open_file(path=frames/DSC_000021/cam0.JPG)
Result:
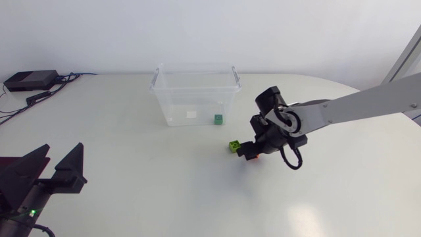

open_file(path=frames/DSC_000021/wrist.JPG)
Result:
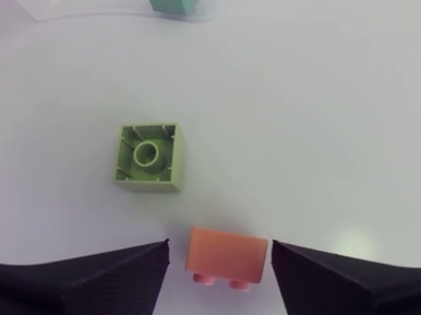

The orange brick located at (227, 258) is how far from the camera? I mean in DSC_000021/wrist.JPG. ~104 millimetres
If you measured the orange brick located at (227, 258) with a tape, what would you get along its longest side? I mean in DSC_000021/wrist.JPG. ~34 millimetres
